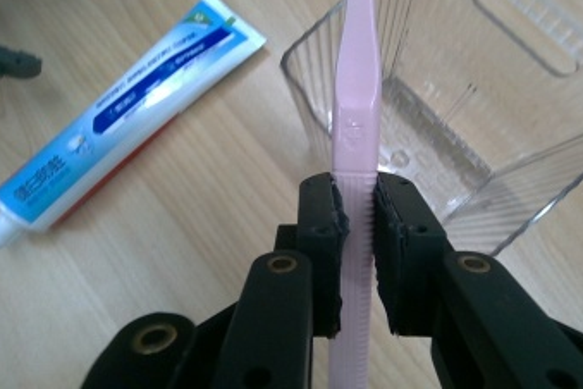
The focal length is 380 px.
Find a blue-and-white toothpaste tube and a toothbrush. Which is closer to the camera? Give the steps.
Blue-and-white toothpaste tube: at (210, 40), depth ≈ 25.3 cm
Toothbrush: at (355, 116), depth ≈ 8.6 cm
Depths: 8.6 < 25.3
Answer: toothbrush
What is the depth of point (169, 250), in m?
0.240
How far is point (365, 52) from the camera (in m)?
0.083
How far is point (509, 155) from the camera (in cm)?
24.3
